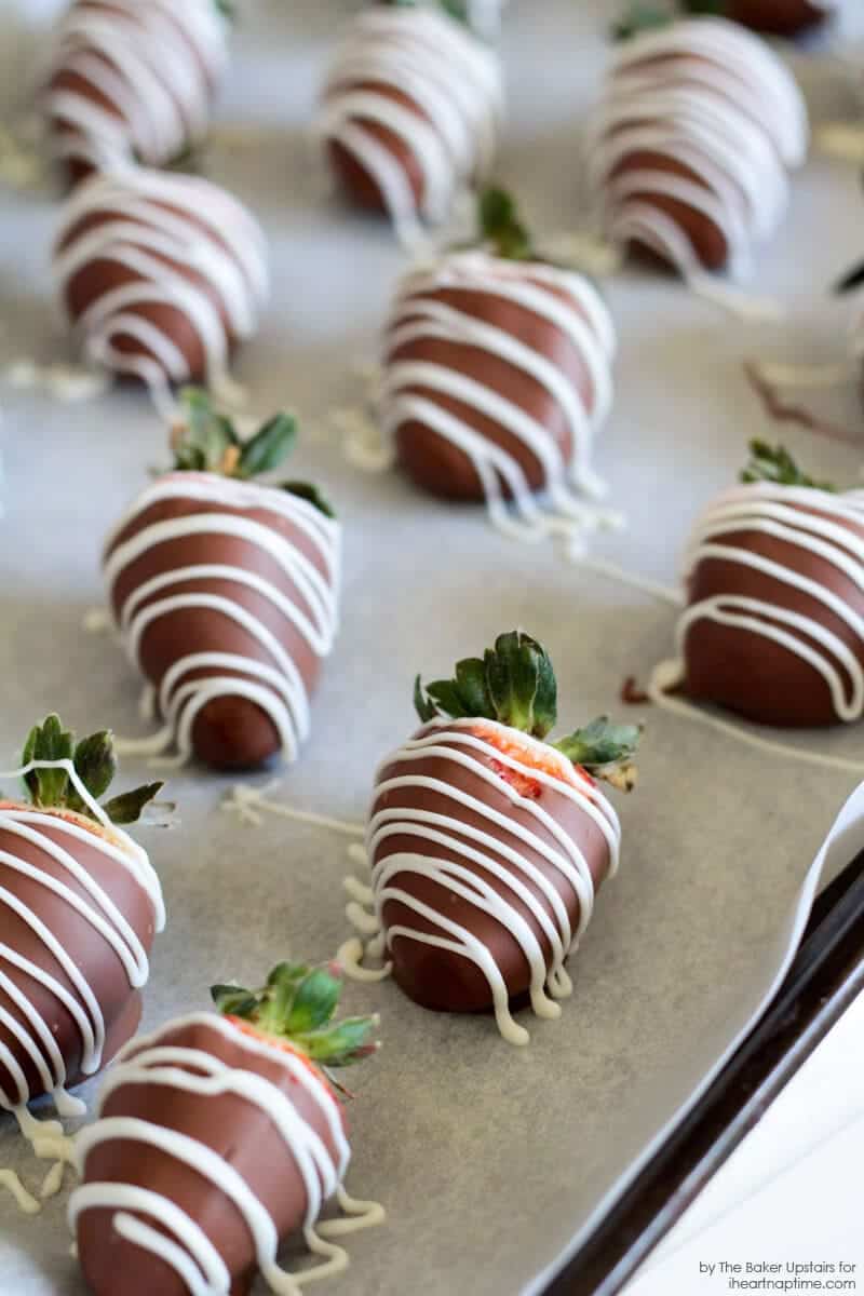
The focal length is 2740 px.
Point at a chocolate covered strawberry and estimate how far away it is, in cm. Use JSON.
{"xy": [495, 837], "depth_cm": 36.5}
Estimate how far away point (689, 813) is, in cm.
40.6
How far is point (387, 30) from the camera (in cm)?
53.6
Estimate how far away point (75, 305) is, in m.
0.494
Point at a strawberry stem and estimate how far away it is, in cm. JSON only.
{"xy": [526, 705], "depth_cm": 37.6}
